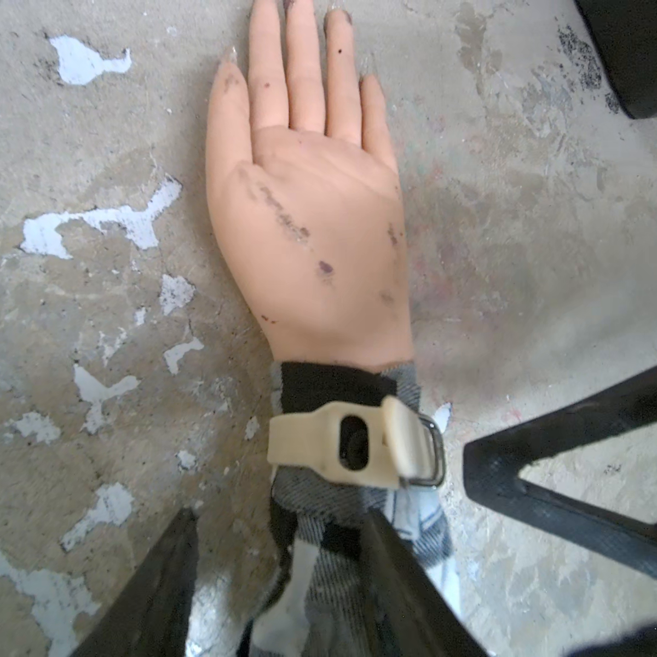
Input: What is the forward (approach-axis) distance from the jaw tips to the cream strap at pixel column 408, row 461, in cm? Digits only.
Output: 1.1
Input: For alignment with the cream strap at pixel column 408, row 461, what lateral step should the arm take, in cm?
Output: right 3.4
